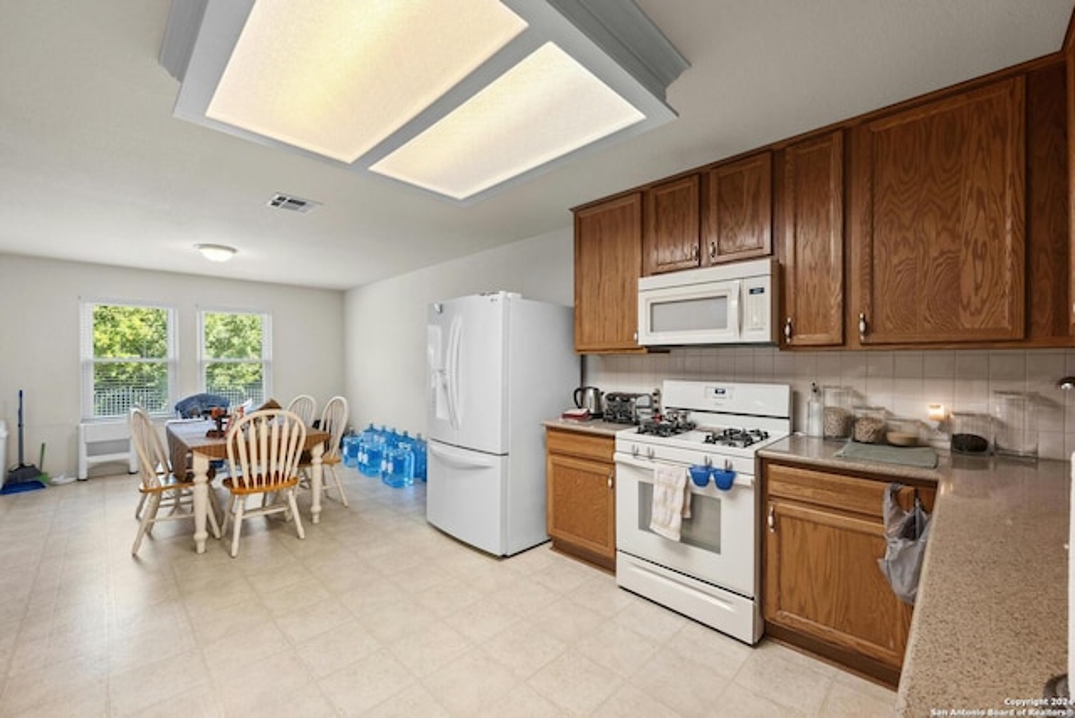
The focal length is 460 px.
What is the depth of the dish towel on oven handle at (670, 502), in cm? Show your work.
Opposite edges: (673, 466), (669, 539)
True size: about 36.3 cm
Size in the image = sqrt((673 - 669)^2 + (539 - 466)^2) = 73 px
Depth = focal length * true size / size in the image = 460 * 36.3 / 73 = 228.7 cm
